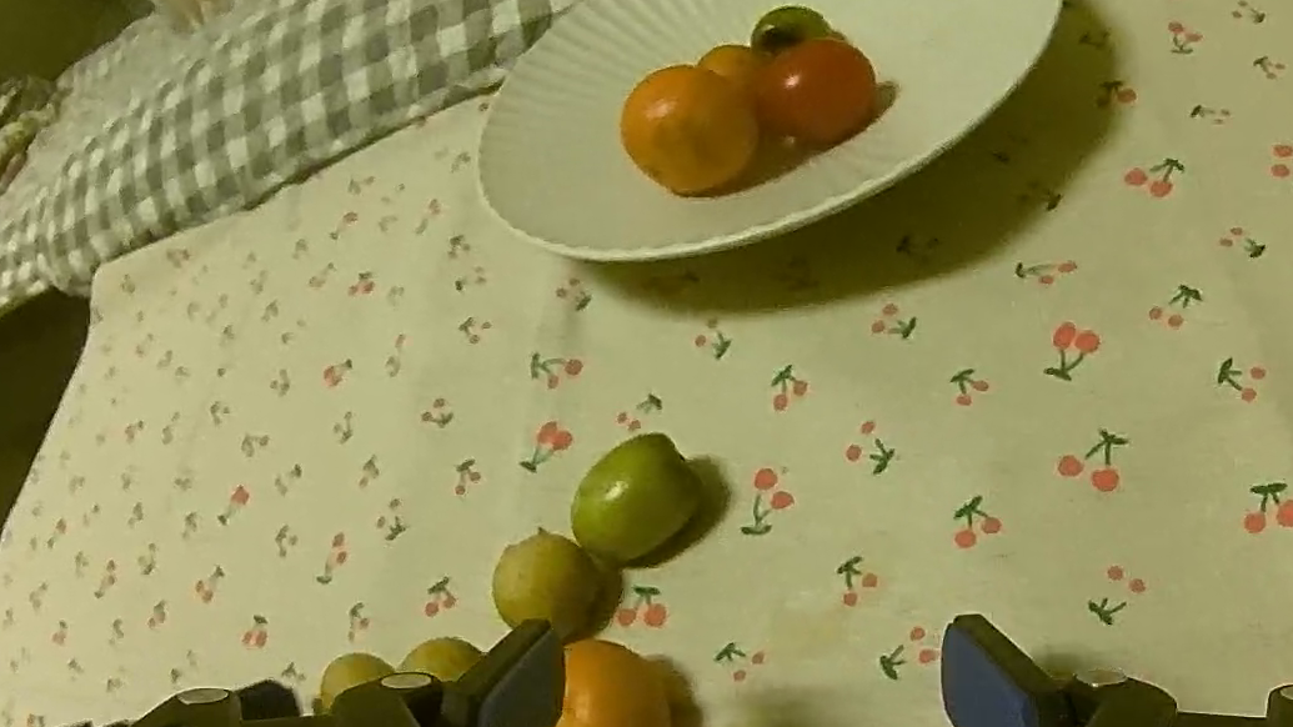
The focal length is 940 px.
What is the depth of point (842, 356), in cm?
25.2
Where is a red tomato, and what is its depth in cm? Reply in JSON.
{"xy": [812, 93], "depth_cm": 28.6}
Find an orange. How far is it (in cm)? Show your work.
Location: (687, 126)
Edges: (629, 96), (749, 163)
Span in the image = √((749 − 629)² + (163 − 96)²) = 137 px
Real span ≈ 4.3 cm
Distance from the camera = focal length × real span ÷ span in the image = 940 × 4.3 ÷ 137 = 29.5 cm
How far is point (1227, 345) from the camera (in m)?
0.211
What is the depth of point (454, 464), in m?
0.286
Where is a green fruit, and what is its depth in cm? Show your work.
Location: (639, 494)
Edges: (581, 544), (683, 459)
Span in the image = √((683 − 581)² + (544 − 459)²) = 133 px
Real span ≈ 3.5 cm
Distance from the camera = focal length × real span ÷ span in the image = 940 × 3.5 ÷ 133 = 24.7 cm
